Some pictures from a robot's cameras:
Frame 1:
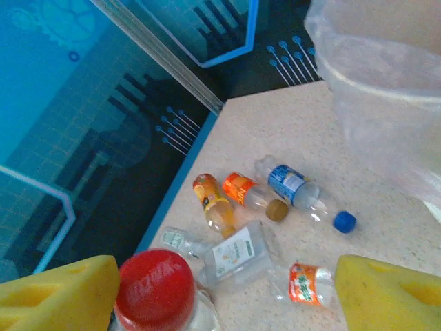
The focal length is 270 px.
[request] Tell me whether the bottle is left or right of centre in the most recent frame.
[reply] right
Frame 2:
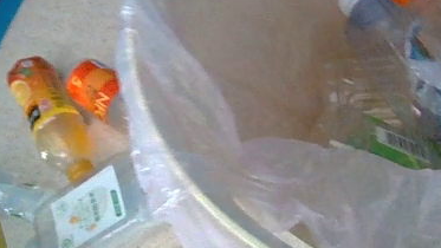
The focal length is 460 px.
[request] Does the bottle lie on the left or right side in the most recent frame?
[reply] left
